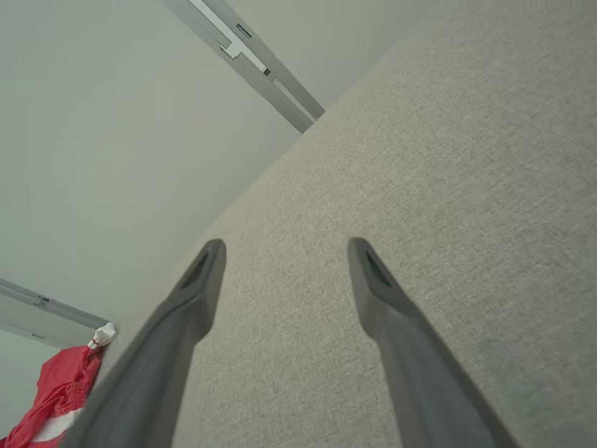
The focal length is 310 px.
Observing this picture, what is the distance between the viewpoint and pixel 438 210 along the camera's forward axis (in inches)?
7.66

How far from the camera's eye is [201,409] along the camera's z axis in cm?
24.9

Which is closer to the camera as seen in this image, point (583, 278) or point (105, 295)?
point (583, 278)

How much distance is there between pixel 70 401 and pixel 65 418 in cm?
2.2

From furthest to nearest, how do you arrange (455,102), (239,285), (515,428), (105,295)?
(105,295), (239,285), (455,102), (515,428)

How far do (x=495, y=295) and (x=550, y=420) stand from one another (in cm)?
5.2

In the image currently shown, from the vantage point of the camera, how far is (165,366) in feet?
0.211

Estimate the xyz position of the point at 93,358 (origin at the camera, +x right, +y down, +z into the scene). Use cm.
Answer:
(-37.2, 24.5, 52.4)

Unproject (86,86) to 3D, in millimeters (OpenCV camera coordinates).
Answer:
(-460, -300, 620)

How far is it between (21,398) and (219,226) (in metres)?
1.005

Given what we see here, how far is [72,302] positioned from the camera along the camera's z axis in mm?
988

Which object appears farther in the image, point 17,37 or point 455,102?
point 17,37

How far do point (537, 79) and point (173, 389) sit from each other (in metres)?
0.254

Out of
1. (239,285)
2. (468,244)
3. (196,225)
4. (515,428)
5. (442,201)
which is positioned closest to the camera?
(515,428)

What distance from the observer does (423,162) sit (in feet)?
0.736

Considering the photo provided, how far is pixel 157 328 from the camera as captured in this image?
0.231 feet

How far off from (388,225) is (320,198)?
0.088 meters

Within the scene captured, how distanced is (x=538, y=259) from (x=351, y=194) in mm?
137

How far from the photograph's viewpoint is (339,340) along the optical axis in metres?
0.194

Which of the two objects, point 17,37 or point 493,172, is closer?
point 493,172

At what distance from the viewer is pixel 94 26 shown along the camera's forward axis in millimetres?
560

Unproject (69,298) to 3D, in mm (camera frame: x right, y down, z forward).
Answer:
(-780, 254, 976)

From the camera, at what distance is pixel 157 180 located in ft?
2.542
